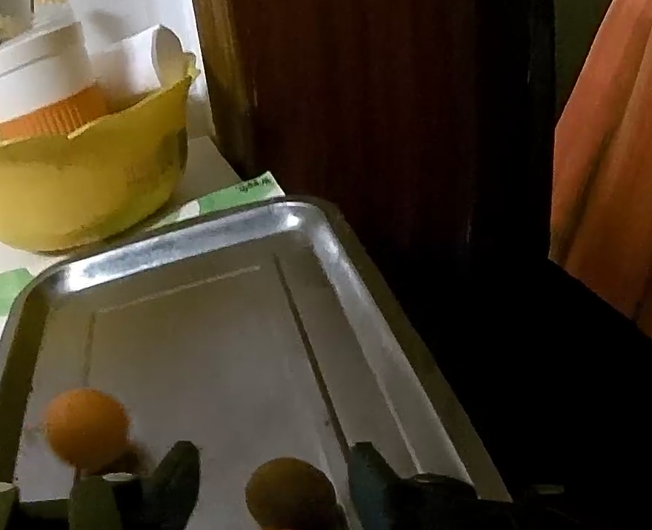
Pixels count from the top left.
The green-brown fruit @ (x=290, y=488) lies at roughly 164 mm from the camera.
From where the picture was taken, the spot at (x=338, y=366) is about 238 mm away.
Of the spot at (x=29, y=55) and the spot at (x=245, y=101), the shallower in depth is the spot at (x=29, y=55).
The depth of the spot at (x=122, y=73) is 369 mm.
